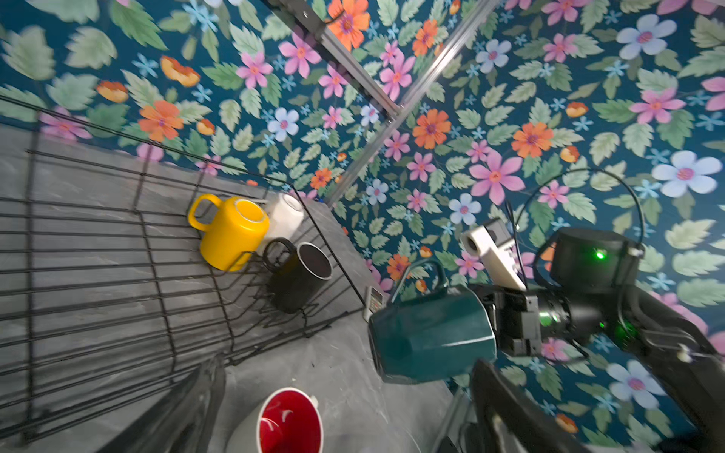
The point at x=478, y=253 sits 12.6 inches from the camera.
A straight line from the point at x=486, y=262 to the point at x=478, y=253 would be 0.6 inches long.
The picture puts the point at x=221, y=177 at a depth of 26.4 inches.
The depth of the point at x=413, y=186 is 33.5 inches.
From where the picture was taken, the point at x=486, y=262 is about 12.7 inches away.
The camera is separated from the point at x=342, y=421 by 16.6 inches.
